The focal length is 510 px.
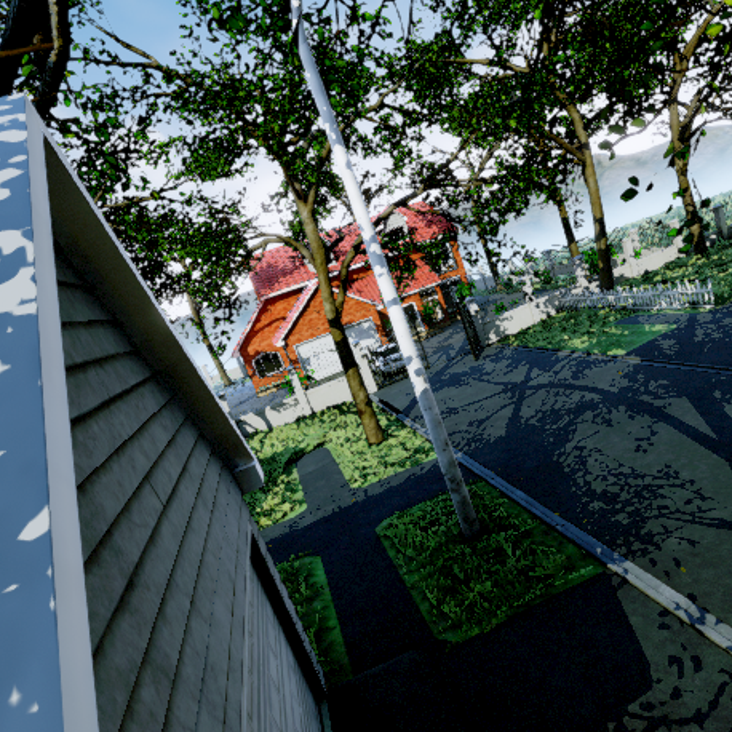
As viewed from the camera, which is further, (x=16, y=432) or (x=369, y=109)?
(x=369, y=109)

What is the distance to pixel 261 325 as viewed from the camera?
3700 cm

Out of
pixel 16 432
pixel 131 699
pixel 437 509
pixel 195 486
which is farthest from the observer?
pixel 437 509

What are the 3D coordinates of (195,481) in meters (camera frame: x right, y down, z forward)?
(-1.42, 0.99, 4.46)

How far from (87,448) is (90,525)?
456mm

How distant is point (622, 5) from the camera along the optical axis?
2238cm

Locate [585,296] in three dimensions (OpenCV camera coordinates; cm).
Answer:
(1089, -339, 2438)

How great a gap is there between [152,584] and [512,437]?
11855 mm

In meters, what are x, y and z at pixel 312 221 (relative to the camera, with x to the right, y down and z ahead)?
(-1.55, -4.40, 16.07)

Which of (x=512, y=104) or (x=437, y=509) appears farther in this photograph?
(x=512, y=104)

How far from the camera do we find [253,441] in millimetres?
22131

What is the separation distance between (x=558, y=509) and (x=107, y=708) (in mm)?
8893

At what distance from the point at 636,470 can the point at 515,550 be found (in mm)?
3116

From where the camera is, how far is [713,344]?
14224mm

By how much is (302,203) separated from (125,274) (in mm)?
13056

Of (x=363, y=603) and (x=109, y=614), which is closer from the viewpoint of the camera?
(x=109, y=614)

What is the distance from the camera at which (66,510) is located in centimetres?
150

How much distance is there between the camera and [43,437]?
157cm

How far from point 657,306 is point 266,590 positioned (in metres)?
19.8

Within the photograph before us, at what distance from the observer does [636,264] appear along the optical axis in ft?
90.2

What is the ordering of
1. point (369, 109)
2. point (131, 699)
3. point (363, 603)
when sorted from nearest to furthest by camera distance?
point (131, 699) → point (363, 603) → point (369, 109)

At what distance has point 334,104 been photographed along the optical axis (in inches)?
341

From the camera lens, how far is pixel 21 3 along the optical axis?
14.5 feet
